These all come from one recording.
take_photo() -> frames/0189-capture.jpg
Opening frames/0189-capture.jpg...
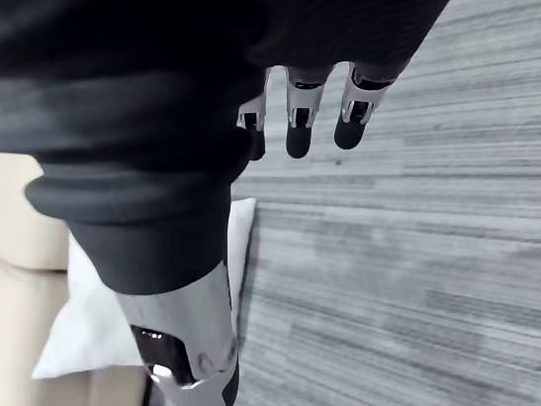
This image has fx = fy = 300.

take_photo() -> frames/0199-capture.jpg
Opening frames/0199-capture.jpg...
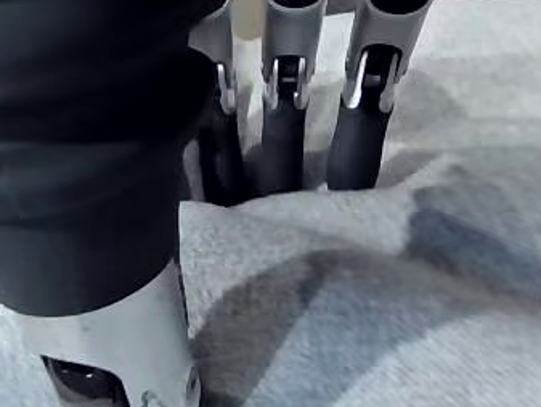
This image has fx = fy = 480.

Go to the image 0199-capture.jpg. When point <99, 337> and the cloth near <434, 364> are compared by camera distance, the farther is the cloth near <434, 364>.
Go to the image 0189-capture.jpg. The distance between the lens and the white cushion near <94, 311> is 53 centimeters.
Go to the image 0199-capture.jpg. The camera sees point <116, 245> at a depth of 6 centimeters.
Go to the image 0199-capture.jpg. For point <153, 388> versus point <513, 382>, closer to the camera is point <153, 388>.
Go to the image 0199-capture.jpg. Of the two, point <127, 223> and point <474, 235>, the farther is point <474, 235>.
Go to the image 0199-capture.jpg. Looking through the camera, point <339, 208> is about 14 centimeters away.
